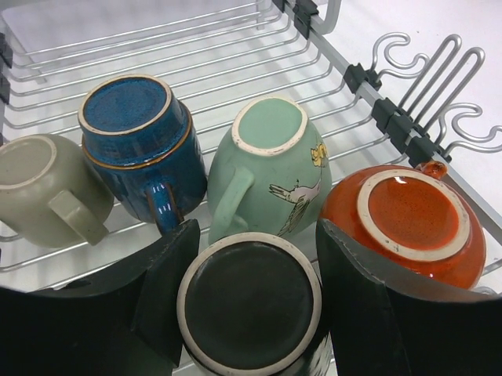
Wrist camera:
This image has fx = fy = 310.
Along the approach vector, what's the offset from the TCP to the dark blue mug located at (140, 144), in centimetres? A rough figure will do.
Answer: 4 cm
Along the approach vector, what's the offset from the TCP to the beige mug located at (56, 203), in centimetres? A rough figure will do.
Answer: 2 cm
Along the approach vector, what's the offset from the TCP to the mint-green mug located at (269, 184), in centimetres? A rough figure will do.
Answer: 3 cm
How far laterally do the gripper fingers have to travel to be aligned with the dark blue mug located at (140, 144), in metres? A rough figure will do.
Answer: left by 0.06 m
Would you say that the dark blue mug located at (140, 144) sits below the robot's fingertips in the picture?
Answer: no
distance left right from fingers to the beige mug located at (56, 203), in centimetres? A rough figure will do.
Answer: left by 11 cm
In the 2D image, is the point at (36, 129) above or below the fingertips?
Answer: above
